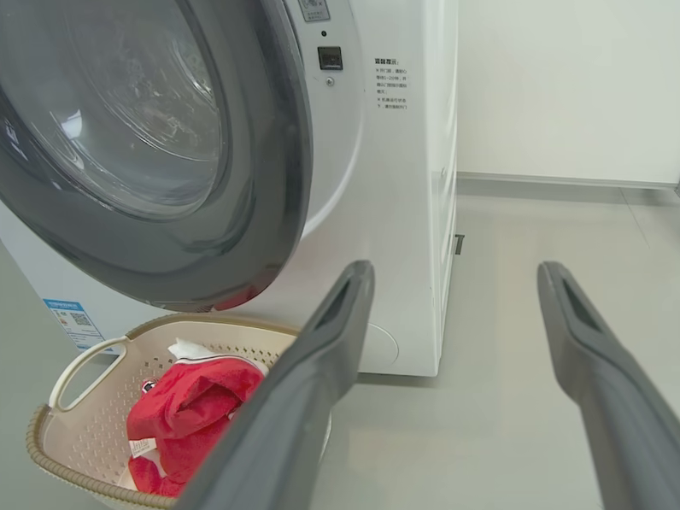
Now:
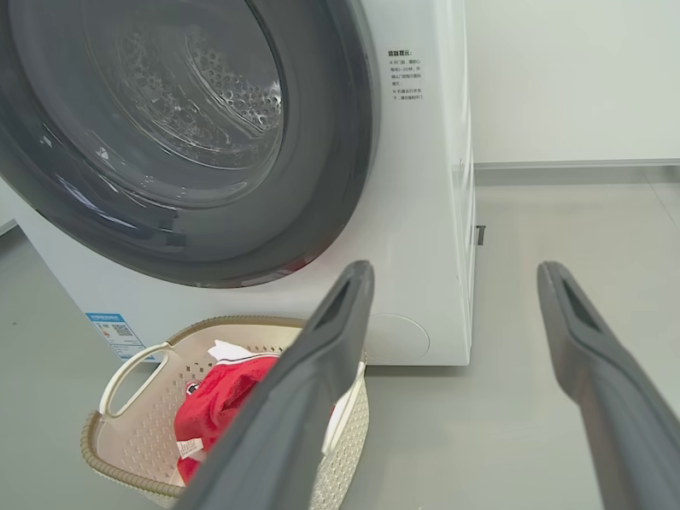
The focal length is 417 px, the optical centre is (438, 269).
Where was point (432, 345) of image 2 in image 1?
[402, 354]
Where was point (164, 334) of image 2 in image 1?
[122, 328]
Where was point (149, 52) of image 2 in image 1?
[126, 36]
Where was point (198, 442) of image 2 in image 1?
[152, 442]
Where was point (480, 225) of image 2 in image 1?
[459, 235]
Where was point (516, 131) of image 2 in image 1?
[501, 144]
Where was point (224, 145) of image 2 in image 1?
[199, 137]
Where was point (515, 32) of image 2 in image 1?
[507, 45]
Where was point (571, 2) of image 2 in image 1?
[564, 21]
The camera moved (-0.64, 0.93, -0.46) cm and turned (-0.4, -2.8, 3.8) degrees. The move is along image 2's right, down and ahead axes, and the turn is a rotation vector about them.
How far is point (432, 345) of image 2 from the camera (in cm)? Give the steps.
In image 1: (402, 354)
Lens distortion: small
Without the rotation = (402, 354) rotated by (0.4, 2.8, -3.8) degrees = (428, 352)
Shift in y = 352 - 345 = 7 px, too small to triangulate
Depth by eye ~ 60.7 cm
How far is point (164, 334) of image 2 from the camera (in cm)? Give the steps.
In image 1: (122, 328)
Lens distortion: small
Without the rotation = (122, 328) rotated by (0.4, 2.8, -3.8) degrees = (158, 342)
Shift in y = 342 - 334 = 8 px, too small to triangulate
Depth by eye ~ 63.9 cm
